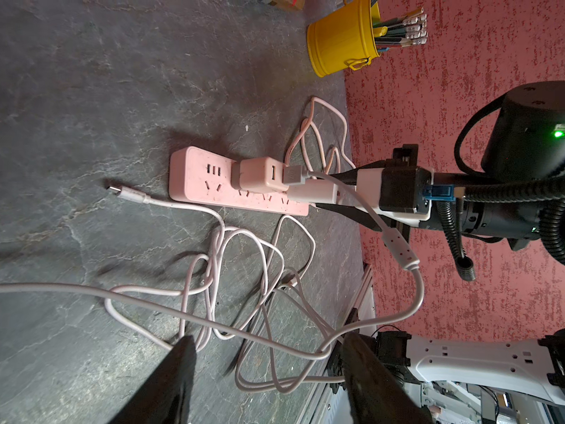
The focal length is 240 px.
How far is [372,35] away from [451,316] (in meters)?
0.756

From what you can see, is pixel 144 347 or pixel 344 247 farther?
pixel 344 247

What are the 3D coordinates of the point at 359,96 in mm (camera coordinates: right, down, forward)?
(225, -318, 716)

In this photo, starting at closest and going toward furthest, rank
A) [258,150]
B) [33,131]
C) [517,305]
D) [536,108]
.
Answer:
[33,131]
[536,108]
[258,150]
[517,305]

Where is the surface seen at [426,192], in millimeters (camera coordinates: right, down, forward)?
(102, -13, 176)

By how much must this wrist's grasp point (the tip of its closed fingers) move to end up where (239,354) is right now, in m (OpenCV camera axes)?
(-0.046, 0.108, 0.184)

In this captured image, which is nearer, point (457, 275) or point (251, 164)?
point (251, 164)

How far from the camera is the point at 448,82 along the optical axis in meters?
0.610

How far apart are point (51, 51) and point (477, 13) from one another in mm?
781

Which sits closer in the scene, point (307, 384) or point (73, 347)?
point (73, 347)

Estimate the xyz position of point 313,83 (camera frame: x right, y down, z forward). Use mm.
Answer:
(61, -240, 479)

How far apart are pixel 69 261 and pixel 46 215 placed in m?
0.031

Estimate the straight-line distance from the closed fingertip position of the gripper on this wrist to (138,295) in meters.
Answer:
0.141

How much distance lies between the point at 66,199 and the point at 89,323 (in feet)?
0.263

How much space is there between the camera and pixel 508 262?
2.116ft

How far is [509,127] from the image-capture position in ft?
0.650

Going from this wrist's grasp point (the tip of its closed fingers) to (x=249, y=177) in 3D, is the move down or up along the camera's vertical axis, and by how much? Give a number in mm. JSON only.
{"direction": "up", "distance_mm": 80}

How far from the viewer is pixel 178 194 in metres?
0.197

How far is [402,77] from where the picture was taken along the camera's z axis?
2.140 ft

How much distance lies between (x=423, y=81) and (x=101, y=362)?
0.796 meters

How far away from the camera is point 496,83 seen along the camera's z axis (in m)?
0.570

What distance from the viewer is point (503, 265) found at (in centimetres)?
65.2

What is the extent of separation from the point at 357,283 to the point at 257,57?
23.46 inches

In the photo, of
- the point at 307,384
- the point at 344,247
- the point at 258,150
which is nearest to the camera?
the point at 258,150

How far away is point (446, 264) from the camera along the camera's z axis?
715 mm

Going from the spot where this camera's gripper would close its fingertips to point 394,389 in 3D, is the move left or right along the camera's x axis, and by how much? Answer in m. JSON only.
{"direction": "right", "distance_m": 0.037}

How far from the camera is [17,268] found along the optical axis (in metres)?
0.127
